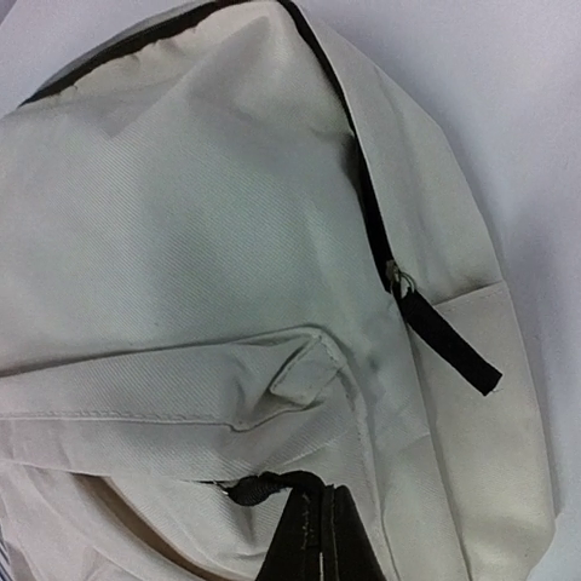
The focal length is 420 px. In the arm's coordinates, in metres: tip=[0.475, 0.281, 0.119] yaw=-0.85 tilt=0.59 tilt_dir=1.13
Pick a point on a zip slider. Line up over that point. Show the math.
Zip slider: pixel (431, 327)
Where the gripper would land: (370, 445)
Error right in the picture: about 0.021 m
Error up in the picture: about 0.042 m
Picture right, in the arm's axes = (cos(yaw), sin(yaw)) = (cos(-0.85), sin(-0.85)) = (0.660, -0.751)
Picture up, in the arm's axes = (-sin(yaw), cos(yaw)) = (0.751, 0.660)
Move = error right * picture right + error up * picture up = 0.021 * (0.660, -0.751) + 0.042 * (0.751, 0.660) = (0.045, 0.012) m
Goal = tip + move = (0.475, 0.281) + (0.045, 0.012) = (0.520, 0.293) m
Length of the move = sqrt(0.045^2 + 0.012^2) = 0.047 m
Lined up already (within 0.02 m)? 0.047 >= 0.02, so no
